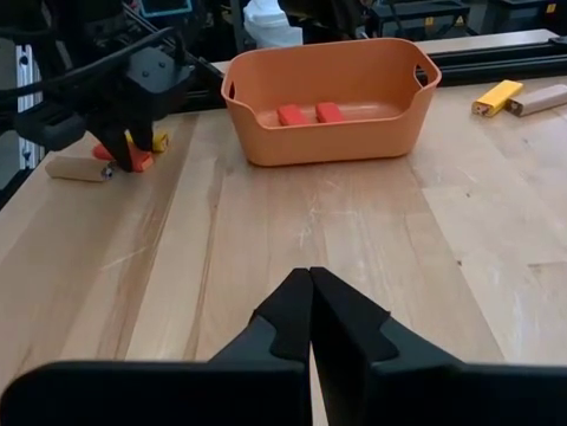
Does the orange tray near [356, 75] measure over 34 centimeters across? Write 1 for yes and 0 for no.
0
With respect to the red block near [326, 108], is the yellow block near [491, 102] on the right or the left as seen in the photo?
right
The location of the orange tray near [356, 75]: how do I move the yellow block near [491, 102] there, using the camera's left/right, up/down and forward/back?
14.8 centimeters to the left, then 3.9 centimeters up, then 2.4 centimeters forward
